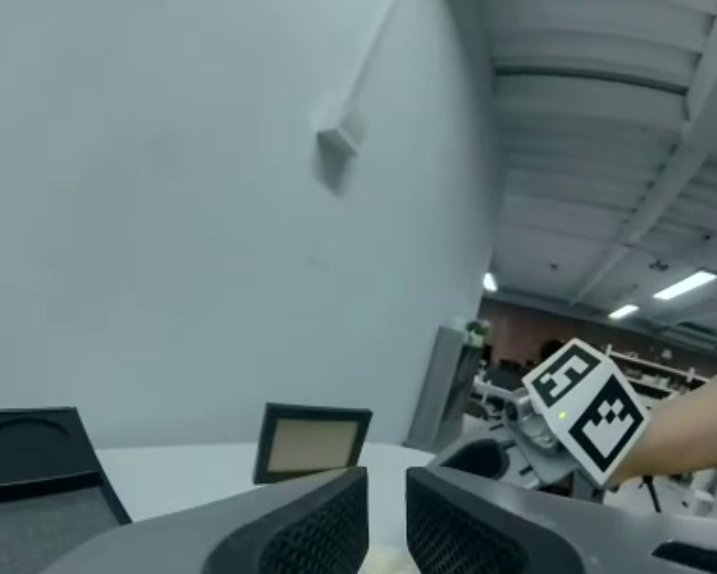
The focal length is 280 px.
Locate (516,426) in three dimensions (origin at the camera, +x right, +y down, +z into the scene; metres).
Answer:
(0.130, 0.113, 0.195)

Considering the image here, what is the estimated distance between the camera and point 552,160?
1933 mm

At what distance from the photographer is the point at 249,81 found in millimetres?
379

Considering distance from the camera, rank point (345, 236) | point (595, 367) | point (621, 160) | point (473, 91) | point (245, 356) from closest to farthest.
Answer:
point (595, 367)
point (245, 356)
point (345, 236)
point (473, 91)
point (621, 160)

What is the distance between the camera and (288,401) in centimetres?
57.0

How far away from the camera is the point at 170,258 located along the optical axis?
34.5 centimetres

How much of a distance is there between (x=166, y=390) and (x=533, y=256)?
4103mm

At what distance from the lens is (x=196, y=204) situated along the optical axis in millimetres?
363

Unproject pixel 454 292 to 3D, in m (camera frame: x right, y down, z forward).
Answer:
(0.511, 0.023, 1.472)

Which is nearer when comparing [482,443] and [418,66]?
[482,443]

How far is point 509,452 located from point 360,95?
2.267ft

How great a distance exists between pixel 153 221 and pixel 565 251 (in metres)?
3.901

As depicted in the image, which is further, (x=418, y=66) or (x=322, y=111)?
(x=418, y=66)

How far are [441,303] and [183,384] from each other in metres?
1.155

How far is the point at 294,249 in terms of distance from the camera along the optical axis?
1.717ft

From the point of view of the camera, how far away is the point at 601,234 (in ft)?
8.070

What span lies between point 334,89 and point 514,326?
4.203 metres

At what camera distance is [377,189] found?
0.708 meters

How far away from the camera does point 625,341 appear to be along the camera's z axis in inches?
128.48

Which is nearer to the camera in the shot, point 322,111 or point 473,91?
point 322,111

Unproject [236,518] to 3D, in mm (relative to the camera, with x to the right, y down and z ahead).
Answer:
(-35, 62, 60)

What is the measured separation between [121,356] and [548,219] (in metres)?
3.385

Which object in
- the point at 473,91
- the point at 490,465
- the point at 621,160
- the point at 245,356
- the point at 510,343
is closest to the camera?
the point at 490,465
